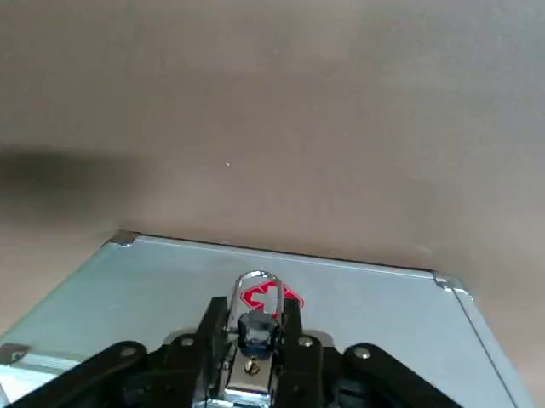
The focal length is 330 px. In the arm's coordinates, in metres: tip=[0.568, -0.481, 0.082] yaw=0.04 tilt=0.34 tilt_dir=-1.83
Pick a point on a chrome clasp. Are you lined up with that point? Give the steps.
Chrome clasp: at (256, 297)
Spot straight below the gripper: (256, 315)
Gap right in the image ≈ -0.004 m
Gap up in the image ≈ -0.010 m (measured in the arm's xy plane; from this camera angle, the point appears above the landing spot)
Image right, in the arm's axes = (cos(yaw), sin(yaw)) = (cos(0.04), sin(0.04)) = (0.999, 0.040)
Image up, in the arm's axes = (-sin(yaw), cos(yaw)) = (-0.040, 0.999)
Move = gap right · image right + gap up · image up = -0.004 · (0.999, 0.040) + (-0.010) · (-0.040, 0.999) = (-0.004, -0.010) m
Goal = tip + move = (0.568, -0.481) + (-0.004, -0.010) = (0.564, -0.491) m
Distance to move = √((-0.004)² + (-0.010)²) = 0.011 m
Lined up (within 0.02 m)? 0.011 < 0.02, so yes
